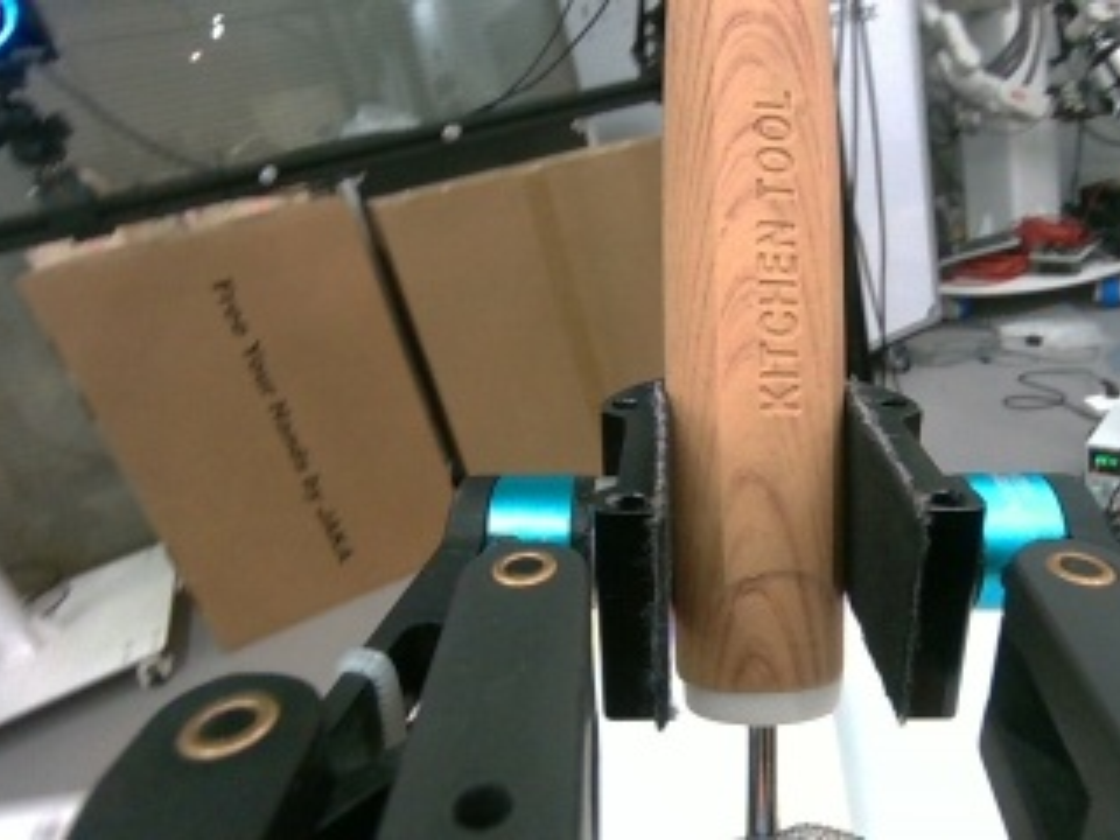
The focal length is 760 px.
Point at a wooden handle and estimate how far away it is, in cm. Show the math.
Pixel: (754, 362)
Edge pixels: (666, 362), (841, 362)
Size in pixels = 841 - 666 = 175 px
Physical size ~ 2.4 cm
Distance = focal length * physical size / size in pixels = 760 * 2.4 / 175 = 10.4 cm
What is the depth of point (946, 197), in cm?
296.8
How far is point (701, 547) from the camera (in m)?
0.10
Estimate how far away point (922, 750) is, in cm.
38.5
